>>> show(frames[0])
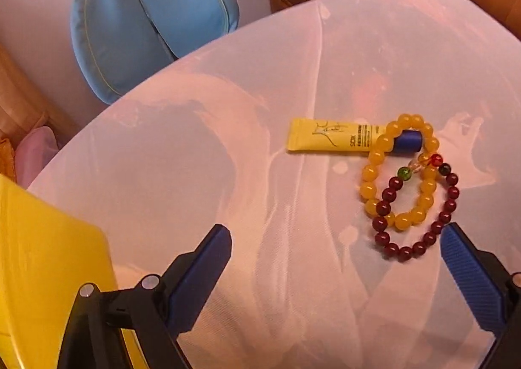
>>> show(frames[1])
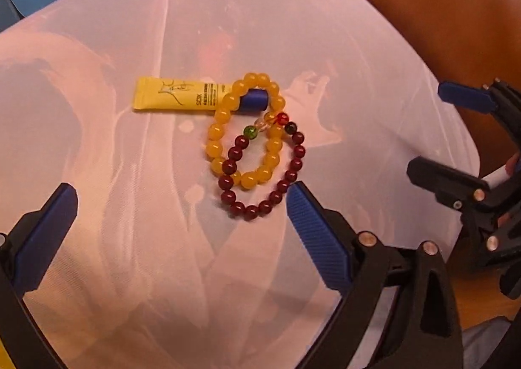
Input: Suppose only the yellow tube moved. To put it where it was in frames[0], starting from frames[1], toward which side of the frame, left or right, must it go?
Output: Right.
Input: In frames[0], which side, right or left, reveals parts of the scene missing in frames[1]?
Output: Left.
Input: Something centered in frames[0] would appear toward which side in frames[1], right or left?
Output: Left.
